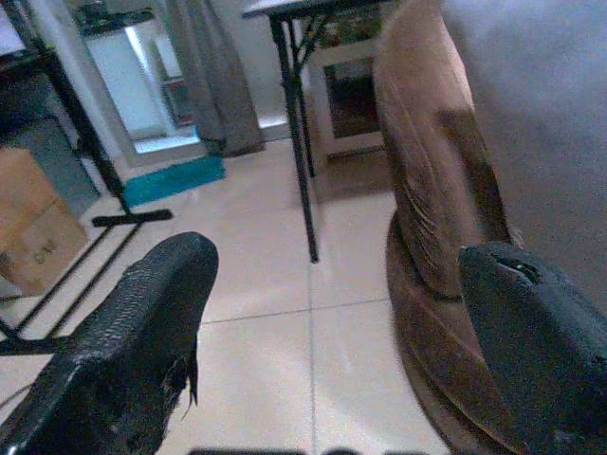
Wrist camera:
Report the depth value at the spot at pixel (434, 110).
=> 46.5 centimetres
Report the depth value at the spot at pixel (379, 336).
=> 94.6 centimetres
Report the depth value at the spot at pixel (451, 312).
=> 54.0 centimetres
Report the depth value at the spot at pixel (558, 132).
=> 28.9 centimetres
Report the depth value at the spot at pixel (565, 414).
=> 6.2 centimetres
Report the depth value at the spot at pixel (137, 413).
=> 6.5 centimetres
